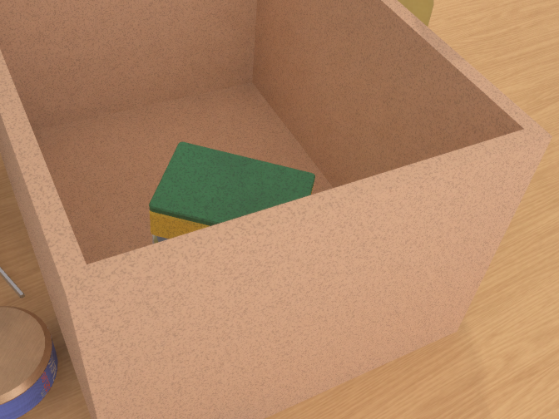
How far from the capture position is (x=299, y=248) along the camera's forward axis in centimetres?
36.0

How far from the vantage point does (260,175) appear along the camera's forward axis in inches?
19.33

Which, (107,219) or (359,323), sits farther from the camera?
(107,219)

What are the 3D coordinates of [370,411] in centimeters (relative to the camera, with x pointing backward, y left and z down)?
(-50.7, -7.1, 15.7)

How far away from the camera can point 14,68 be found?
638mm

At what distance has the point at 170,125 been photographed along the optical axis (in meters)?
0.720

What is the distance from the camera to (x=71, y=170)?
66.0 cm

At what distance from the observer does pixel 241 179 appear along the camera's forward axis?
487mm

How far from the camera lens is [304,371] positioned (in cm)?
47.3

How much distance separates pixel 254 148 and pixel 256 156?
0.044 feet

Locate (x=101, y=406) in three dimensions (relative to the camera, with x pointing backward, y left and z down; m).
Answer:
(-0.376, 0.100, 0.111)

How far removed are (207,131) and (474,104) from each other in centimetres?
34.5

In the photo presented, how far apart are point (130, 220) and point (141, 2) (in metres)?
0.216

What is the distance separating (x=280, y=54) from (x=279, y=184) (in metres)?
0.254

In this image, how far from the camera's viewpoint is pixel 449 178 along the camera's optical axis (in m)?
0.383

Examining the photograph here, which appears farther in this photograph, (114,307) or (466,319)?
(466,319)

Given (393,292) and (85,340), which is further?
(393,292)
